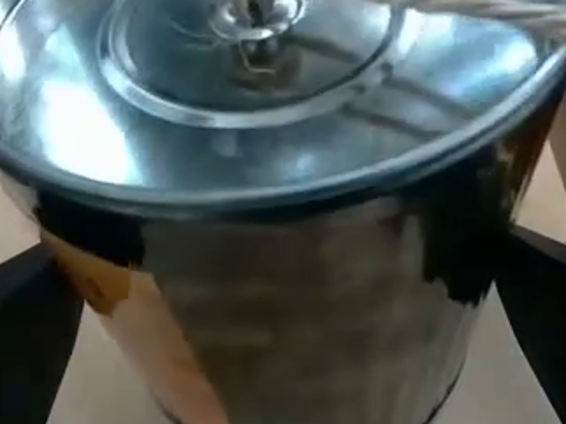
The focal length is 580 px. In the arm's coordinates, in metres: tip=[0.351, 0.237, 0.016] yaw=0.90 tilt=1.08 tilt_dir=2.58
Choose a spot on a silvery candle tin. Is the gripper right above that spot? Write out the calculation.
Silvery candle tin: pixel (255, 164)
Spot straight below the gripper: (306, 261)
Error right in the picture ≈ -0.002 m
Error up in the picture ≈ -0.012 m, after correcting for the viewing angle (in raw pixels, the point is above the landing spot)
Picture right, in the arm's axes = (cos(yaw), sin(yaw)) = (cos(0.90), sin(0.90)) = (0.622, 0.783)
Picture up, in the arm's axes = (-sin(yaw), cos(yaw)) = (-0.783, 0.622)
Move = error right × picture right + error up × picture up = -0.002 × (0.622, 0.783) + (-0.012) × (-0.783, 0.622) = (0.008, -0.009) m
Target = tip + move = (0.351, 0.237) + (0.008, -0.009) = (0.359, 0.228) m
Distance to move = √(0.008² + (-0.009)²) = 0.012 m
Lined up (within 0.02 m)? 0.012 < 0.02, so yes
